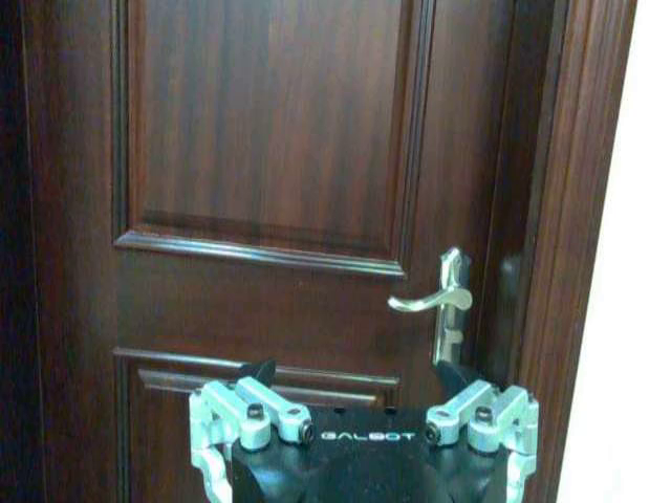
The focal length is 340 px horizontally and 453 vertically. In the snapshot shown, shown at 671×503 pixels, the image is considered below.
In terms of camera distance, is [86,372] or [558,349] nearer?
[558,349]

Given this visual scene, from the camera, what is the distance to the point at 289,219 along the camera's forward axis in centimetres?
50.3

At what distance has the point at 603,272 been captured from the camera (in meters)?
0.42

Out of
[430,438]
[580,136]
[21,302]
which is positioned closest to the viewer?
[430,438]

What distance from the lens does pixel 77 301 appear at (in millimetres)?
515

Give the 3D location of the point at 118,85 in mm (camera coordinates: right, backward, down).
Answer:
(-310, -483, -179)

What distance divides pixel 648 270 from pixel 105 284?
0.74 meters

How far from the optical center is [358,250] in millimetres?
507

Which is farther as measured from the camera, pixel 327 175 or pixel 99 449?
pixel 99 449

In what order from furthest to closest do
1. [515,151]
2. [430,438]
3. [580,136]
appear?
[515,151] > [580,136] > [430,438]

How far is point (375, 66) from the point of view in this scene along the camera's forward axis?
480 millimetres

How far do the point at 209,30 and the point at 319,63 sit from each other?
15.7 centimetres

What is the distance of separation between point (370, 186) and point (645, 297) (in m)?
0.36

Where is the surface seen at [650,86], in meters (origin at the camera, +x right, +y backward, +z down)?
(0.362, -0.397, -0.146)

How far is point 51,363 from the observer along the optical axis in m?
0.53

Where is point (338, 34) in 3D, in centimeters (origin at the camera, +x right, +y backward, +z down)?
(0.0, -47.6, -23.0)

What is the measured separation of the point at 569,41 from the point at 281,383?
49.9 centimetres

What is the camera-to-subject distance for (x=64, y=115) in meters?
0.48

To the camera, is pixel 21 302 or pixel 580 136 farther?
pixel 21 302

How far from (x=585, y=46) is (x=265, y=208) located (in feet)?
1.37

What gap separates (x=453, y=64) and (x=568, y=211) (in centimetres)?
21.2

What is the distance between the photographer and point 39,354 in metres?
0.52

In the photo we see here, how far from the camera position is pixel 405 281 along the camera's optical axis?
1.674ft
